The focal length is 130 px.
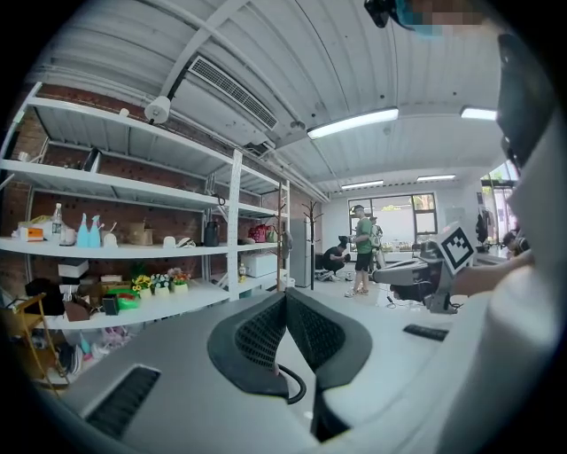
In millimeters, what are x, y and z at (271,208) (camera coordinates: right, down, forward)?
(-290, -359, 2753)

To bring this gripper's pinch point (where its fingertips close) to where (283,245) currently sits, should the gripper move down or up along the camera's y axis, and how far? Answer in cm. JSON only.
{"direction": "down", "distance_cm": 14.5}

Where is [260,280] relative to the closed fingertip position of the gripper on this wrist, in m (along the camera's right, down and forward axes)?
(-0.299, 0.593, 1.395)

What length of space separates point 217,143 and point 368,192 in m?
5.346

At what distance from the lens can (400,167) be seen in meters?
2.685

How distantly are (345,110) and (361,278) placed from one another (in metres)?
2.918

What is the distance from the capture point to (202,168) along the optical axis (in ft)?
4.191

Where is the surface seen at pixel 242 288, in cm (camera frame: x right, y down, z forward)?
(-43.8, 63.6, 125.2)

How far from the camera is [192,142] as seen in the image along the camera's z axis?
83.9 cm

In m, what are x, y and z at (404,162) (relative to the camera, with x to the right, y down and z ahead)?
(3.079, -1.644, 2.600)

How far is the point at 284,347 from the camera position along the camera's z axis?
1073 millimetres

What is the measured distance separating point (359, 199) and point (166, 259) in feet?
19.907

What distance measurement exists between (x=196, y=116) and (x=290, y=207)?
269.1cm

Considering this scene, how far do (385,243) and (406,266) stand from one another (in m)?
5.719

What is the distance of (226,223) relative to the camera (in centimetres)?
186.6

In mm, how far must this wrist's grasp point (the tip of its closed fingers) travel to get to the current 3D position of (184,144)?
1242

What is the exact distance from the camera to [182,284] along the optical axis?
0.966 m

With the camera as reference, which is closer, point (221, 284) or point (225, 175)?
point (221, 284)

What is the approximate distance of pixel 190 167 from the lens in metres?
1.226

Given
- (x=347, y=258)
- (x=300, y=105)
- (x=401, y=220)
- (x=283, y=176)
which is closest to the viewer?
(x=300, y=105)

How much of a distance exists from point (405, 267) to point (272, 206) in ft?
8.777

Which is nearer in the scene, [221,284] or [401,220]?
[221,284]

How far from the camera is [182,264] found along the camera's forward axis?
1306 millimetres

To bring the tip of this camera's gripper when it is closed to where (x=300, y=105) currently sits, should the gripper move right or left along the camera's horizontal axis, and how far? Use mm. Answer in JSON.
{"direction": "right", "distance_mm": 203}

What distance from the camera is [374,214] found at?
482.7 centimetres

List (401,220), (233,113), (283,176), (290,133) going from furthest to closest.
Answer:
(401,220) > (283,176) > (290,133) > (233,113)

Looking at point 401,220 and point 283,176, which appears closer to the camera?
point 283,176
